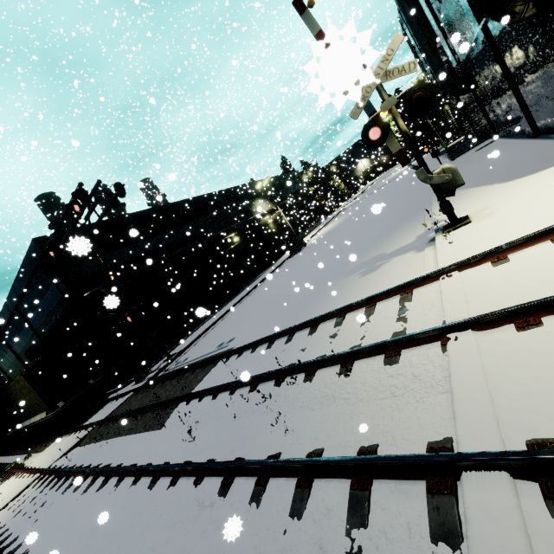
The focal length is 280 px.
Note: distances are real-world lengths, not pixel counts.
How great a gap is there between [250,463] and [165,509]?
1964 mm

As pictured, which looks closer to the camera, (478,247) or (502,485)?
(502,485)

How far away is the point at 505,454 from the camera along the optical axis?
7.13ft

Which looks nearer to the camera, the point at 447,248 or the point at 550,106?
the point at 447,248

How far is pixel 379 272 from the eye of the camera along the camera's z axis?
30.0 feet

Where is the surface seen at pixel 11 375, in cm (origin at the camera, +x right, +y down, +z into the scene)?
(-3254, 1205, 3397)

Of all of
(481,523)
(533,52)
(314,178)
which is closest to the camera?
(481,523)

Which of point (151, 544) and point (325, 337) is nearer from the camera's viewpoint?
point (151, 544)

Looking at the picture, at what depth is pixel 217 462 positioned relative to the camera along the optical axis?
4402 mm

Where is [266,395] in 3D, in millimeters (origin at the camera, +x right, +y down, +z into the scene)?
(-235, 2561, 6004)

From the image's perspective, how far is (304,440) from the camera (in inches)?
156

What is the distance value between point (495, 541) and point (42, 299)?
27.0m

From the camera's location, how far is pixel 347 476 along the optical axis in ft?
9.91

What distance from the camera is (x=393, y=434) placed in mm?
3172

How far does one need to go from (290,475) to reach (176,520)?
2133 millimetres

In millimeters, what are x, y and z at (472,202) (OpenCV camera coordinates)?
(6337, -2431, 8992)

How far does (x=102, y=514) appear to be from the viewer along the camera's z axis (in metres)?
3.93

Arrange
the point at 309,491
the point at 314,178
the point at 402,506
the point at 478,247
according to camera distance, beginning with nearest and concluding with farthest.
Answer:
the point at 402,506
the point at 309,491
the point at 478,247
the point at 314,178

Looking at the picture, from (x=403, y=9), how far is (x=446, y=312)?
20926mm

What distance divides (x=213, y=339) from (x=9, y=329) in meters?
25.2

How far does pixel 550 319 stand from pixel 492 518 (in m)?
2.40

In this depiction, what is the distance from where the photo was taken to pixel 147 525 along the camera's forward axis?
4.44m

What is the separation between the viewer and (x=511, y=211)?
6.57 metres
